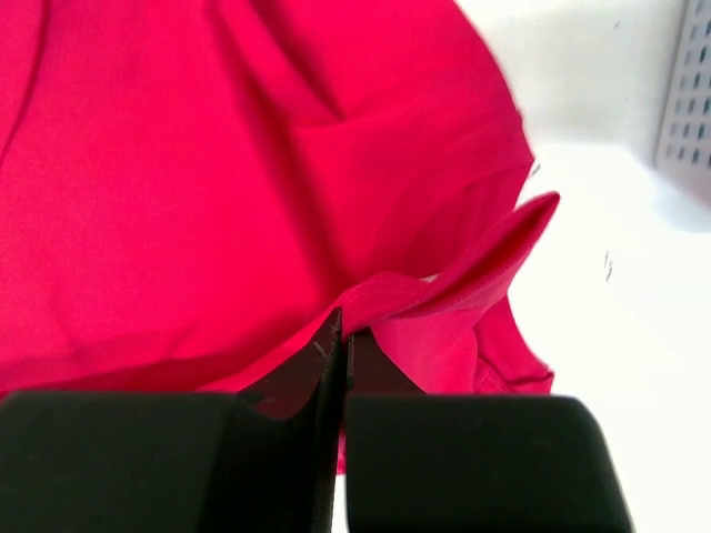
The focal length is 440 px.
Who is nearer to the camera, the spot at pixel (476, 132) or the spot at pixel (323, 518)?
the spot at pixel (323, 518)
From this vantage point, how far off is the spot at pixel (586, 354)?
around 277mm
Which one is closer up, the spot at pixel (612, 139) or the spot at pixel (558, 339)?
the spot at pixel (612, 139)
